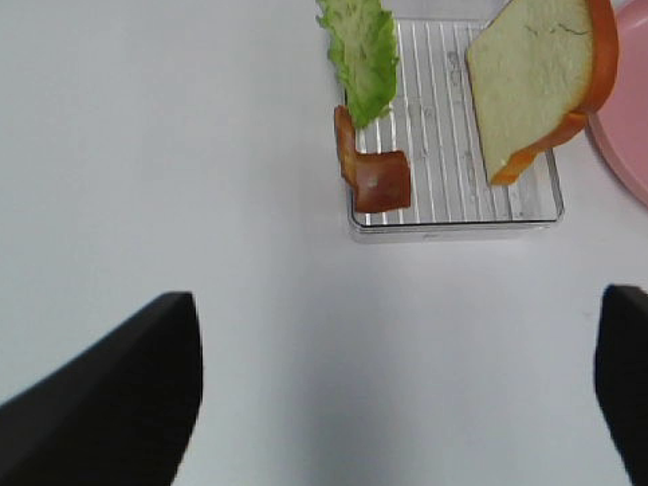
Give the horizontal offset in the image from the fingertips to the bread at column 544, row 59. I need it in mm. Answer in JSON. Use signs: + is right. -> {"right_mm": 92}
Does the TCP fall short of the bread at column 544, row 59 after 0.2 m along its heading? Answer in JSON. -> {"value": true}
